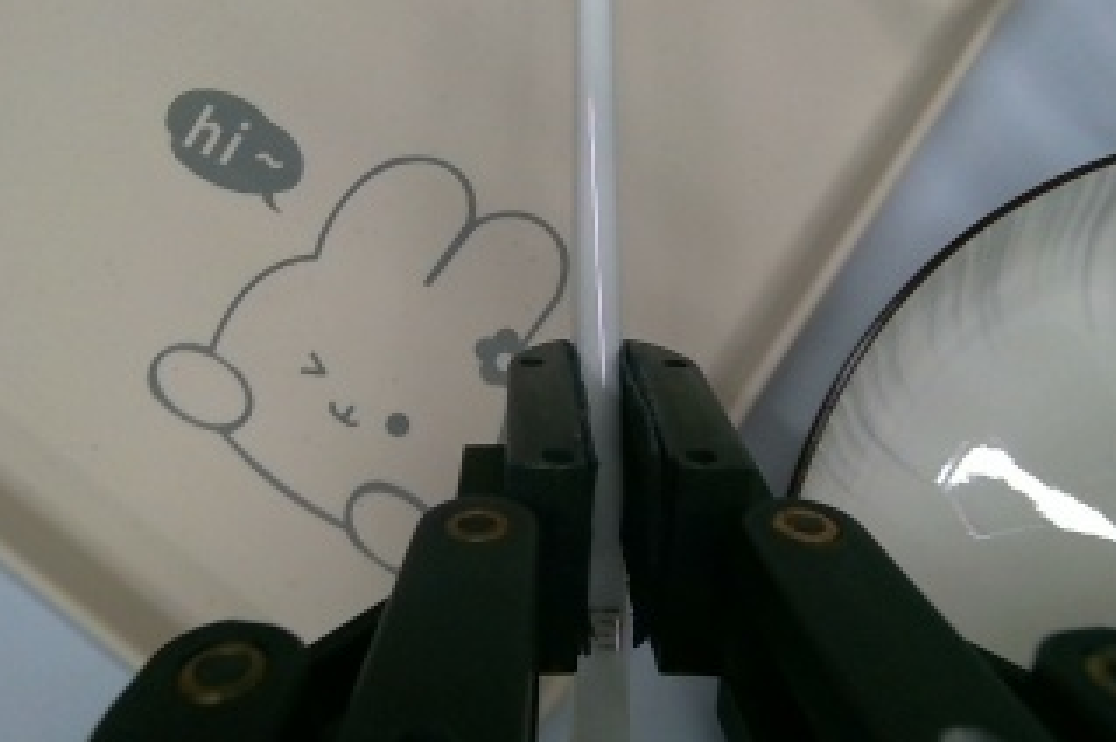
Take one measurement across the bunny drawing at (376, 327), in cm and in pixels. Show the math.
Real size ≈ 6.9 cm
Endpoints: (265, 478), (475, 194)
Size in the image = √((475 − 265)² + (478 − 194)²) = 353 px
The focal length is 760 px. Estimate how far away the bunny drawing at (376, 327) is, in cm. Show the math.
Distance = focal length × real size ÷ size in the image = 760 × 6.9 ÷ 353 = 14.9 cm
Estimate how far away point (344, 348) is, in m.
0.147
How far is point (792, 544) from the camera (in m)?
0.069
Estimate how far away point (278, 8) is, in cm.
16.1
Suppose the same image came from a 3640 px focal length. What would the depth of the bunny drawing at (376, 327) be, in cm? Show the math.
Distance = focal length × real size ÷ size in the image = 3640 × 6.9 ÷ 353 = 71.2 cm
